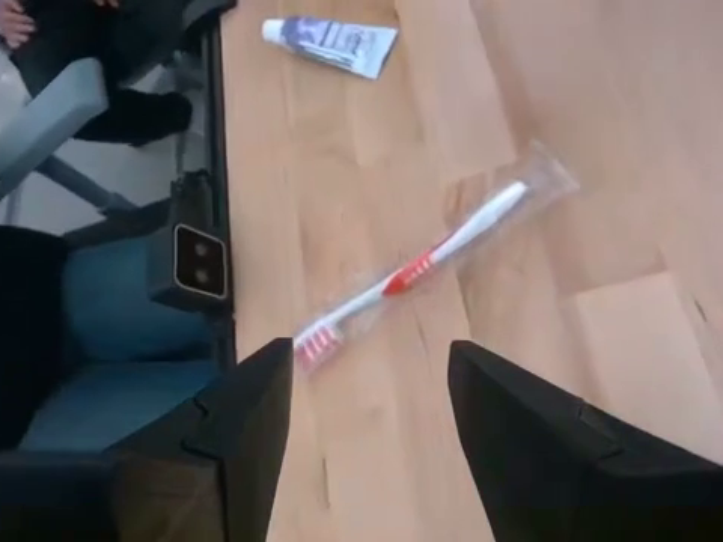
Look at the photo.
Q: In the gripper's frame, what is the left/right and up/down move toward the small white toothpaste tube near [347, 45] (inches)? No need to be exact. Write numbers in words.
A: Left zero inches, up three inches.
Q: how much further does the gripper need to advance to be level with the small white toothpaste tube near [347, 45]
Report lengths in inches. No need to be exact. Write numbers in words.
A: Eleven inches.
